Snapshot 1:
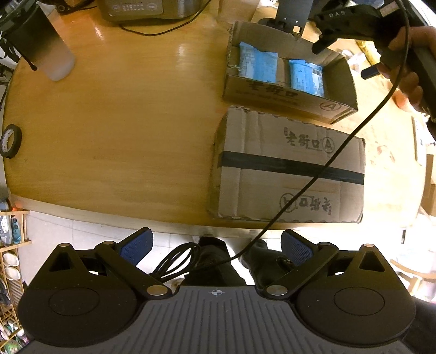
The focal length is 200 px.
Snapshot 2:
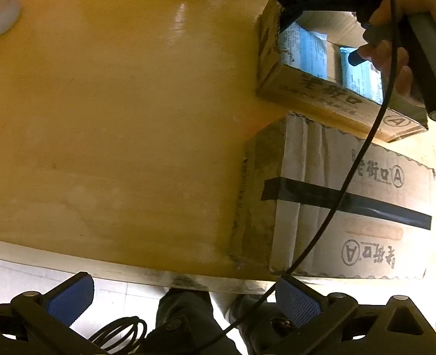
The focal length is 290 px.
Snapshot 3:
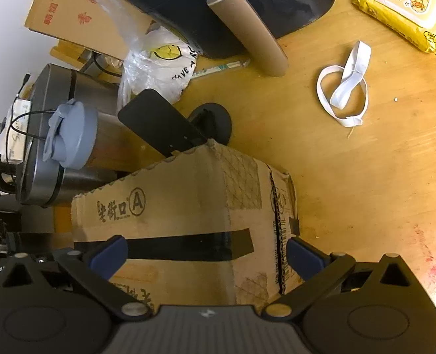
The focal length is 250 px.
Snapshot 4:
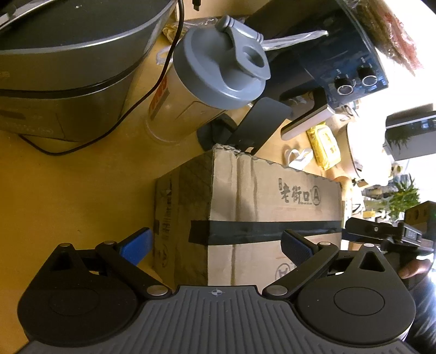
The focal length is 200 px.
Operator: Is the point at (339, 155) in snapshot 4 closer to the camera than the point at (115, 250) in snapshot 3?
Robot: No
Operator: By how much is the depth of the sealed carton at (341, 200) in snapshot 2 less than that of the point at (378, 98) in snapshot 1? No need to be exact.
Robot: 5in
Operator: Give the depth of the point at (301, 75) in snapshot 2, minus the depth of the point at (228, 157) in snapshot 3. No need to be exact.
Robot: 3in
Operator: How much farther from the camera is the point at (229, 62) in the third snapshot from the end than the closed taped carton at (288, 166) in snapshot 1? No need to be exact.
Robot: 3in
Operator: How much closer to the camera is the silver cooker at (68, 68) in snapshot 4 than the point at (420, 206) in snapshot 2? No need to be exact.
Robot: 7in
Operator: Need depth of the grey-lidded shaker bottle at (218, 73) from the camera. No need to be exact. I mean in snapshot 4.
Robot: Approximately 5in
